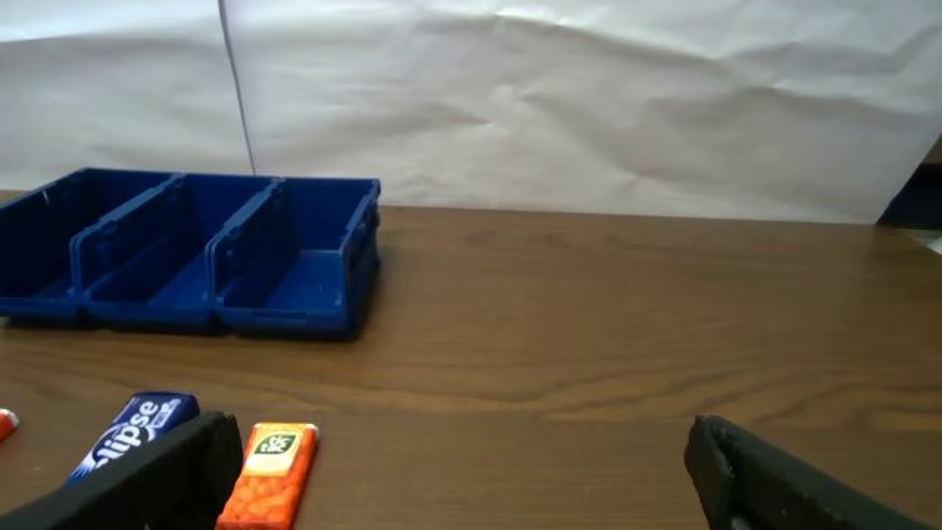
Input: Suppose a fan blew on the orange box located at [262, 502] from the side that faces the centre of the picture. Which way would it get pushed, right or left?
Output: left
Input: Is the gripper's horizontal pixel coordinate larger or smaller than the blue pack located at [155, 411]'s, when x is measured from the right edge of the camera image?
Output: smaller
Input: If the blue pack were reflected across the gripper in the camera view, which side of the gripper would it end up on, right or left?
Output: right
